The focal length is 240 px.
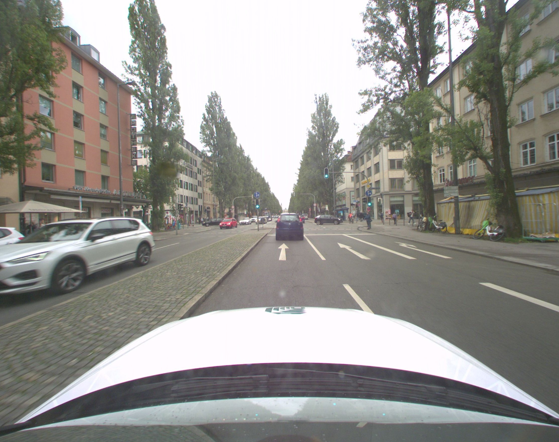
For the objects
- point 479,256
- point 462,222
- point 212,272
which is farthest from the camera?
point 462,222

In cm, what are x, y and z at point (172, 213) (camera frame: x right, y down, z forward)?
(-2050, -147, 4688)

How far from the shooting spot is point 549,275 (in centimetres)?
570

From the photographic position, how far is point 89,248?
599cm

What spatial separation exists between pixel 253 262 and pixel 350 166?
222 feet

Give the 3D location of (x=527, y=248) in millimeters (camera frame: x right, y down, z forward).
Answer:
(9043, 998, 8833)

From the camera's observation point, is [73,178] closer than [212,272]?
No

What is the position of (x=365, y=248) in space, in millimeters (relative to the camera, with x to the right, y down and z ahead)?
(3728, 1170, 10573)

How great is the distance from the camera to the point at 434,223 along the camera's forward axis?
16.2 m

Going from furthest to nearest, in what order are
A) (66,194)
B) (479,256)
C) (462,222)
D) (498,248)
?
(66,194)
(462,222)
(498,248)
(479,256)

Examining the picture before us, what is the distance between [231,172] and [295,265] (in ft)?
213

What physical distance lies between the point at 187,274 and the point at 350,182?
68.9m

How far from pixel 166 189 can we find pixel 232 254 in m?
23.6

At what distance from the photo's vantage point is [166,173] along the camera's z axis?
2848 centimetres

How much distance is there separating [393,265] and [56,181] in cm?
2840

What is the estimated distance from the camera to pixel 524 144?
57.6 feet

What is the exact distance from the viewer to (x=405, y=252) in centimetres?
939

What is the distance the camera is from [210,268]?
21.5 ft

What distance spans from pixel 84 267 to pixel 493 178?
16494 mm

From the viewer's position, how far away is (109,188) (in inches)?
1128

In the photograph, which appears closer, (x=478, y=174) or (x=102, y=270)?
(x=102, y=270)

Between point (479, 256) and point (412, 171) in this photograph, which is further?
point (412, 171)

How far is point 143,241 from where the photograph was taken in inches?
321
